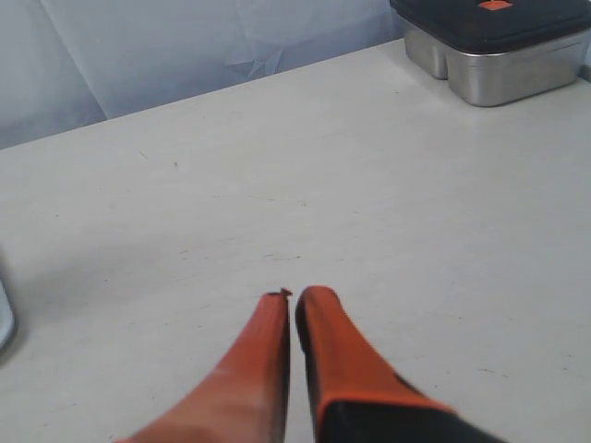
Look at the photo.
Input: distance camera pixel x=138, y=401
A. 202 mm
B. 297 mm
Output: B.
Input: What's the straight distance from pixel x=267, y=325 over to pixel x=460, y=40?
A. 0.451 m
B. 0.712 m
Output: A.
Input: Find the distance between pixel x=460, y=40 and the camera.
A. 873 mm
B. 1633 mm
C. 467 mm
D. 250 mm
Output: C.
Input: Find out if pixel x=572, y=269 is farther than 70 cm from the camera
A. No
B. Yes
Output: A.
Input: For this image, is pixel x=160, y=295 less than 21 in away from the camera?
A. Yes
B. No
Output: A.
